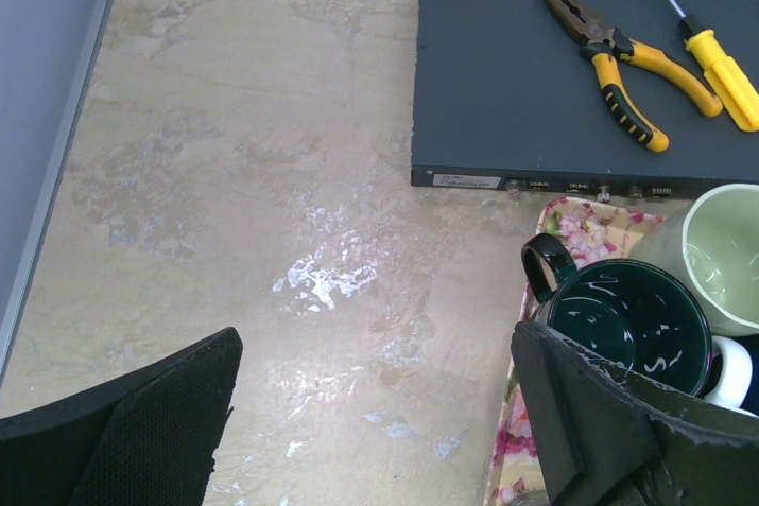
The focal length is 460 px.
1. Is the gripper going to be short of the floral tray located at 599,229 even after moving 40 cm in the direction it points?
No
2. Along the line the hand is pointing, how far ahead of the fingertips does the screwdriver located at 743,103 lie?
21.0 cm
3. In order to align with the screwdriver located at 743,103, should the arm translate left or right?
Right
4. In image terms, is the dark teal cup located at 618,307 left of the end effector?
No
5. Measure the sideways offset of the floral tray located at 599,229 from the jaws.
15.6 cm right
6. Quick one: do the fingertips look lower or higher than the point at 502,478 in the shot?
Higher
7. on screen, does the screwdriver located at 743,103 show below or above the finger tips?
Above
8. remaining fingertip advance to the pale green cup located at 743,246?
12.6 cm
